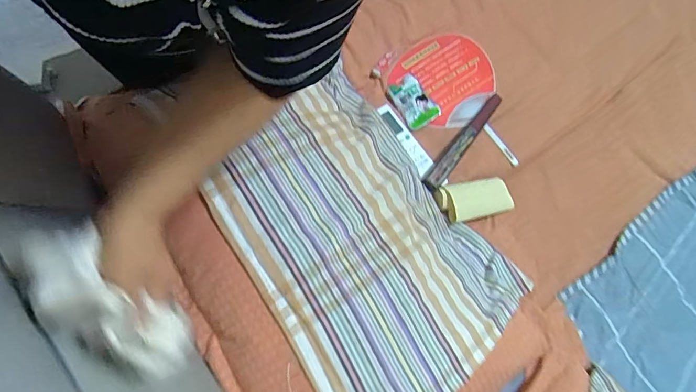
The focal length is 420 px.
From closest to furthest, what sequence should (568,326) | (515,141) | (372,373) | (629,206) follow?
(372,373) → (568,326) → (629,206) → (515,141)

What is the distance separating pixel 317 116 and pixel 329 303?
0.31 meters

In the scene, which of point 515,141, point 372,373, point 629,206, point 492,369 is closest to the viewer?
point 372,373

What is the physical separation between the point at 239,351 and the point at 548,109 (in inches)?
31.82

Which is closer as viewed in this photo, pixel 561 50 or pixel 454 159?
pixel 454 159

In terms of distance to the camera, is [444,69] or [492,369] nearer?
[492,369]

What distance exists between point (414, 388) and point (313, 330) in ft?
0.52

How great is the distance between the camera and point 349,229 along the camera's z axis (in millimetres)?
621

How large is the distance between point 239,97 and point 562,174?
70.9 cm

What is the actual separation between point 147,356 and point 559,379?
59.3 centimetres

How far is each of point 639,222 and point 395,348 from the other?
0.59m

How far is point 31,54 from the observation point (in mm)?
896

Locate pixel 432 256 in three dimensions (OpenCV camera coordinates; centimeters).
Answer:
(13.5, 9.6, 66.7)

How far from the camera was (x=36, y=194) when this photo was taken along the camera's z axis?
24.15 inches

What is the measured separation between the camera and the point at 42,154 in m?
0.62

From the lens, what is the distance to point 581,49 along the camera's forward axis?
3.290 feet

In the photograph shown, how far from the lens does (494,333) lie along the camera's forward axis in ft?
2.13

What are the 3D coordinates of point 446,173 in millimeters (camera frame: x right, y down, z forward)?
(183, -41, 773)

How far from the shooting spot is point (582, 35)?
3.322ft

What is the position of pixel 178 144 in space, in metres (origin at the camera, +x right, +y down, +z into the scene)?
(-0.168, -0.051, 0.412)

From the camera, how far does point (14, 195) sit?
1.956 feet

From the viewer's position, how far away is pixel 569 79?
96.7cm
